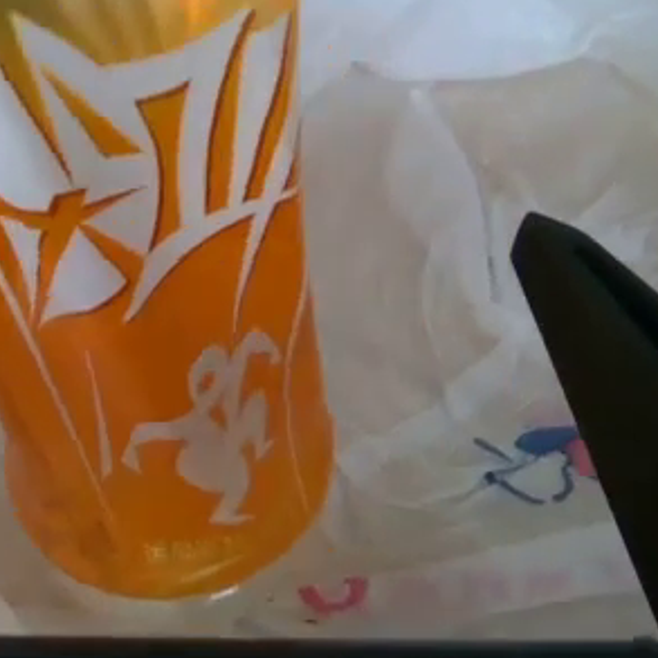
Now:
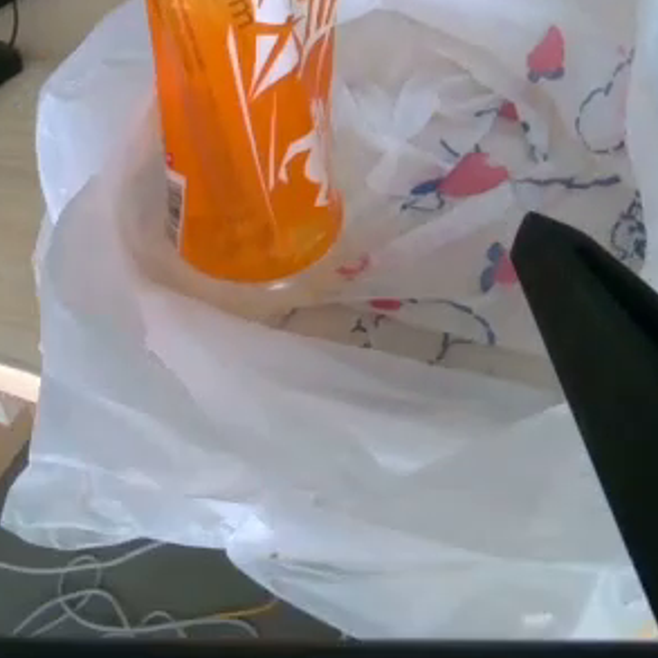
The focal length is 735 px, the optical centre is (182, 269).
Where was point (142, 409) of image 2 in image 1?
out of view
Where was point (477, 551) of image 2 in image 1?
out of view
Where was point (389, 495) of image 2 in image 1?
out of view
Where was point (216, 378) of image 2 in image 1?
out of view
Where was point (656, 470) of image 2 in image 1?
on the gripper
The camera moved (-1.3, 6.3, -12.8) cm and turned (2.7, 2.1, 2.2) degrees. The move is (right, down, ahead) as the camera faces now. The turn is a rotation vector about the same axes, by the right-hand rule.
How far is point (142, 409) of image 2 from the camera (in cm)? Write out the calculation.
Match in image 1: out of view, so can't triangulate
Depth ≈ 20.1 cm
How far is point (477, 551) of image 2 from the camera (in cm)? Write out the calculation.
Match in image 1: out of view, so can't triangulate
Depth ≈ 18.1 cm
